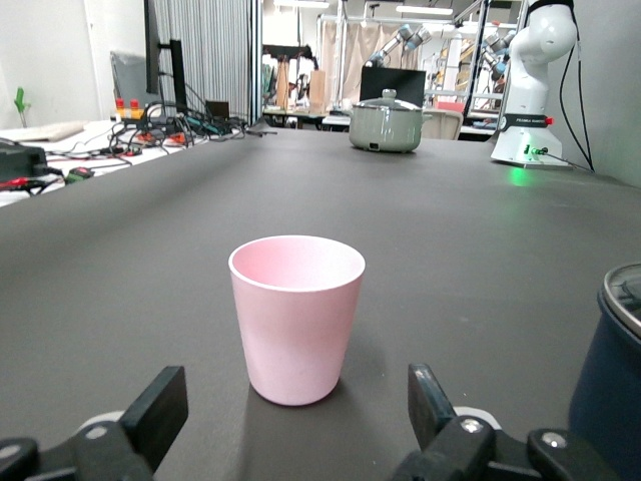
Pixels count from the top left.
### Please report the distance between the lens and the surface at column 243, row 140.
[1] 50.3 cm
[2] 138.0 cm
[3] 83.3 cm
2

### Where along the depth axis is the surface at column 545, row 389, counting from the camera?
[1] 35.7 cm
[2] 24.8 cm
2

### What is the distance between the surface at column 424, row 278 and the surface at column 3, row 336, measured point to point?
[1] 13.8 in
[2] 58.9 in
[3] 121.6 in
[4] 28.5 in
1

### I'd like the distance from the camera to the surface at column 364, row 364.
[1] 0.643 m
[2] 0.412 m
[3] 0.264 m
3

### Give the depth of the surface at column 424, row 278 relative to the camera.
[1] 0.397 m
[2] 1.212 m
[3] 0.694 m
1

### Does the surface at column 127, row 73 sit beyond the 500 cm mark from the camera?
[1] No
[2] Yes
1

